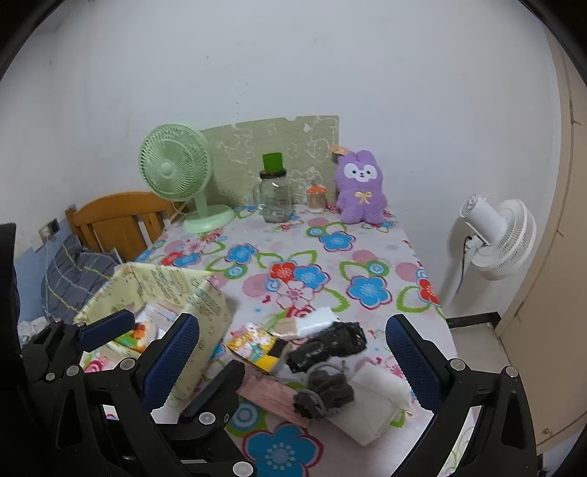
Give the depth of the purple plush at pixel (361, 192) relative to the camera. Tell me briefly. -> Depth: 22.0 inches.
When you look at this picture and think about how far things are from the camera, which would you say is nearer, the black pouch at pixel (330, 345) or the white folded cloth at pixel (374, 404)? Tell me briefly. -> That's the white folded cloth.
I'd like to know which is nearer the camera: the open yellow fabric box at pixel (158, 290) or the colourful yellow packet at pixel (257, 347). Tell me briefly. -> The nearer one is the colourful yellow packet.
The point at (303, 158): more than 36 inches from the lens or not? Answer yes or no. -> No
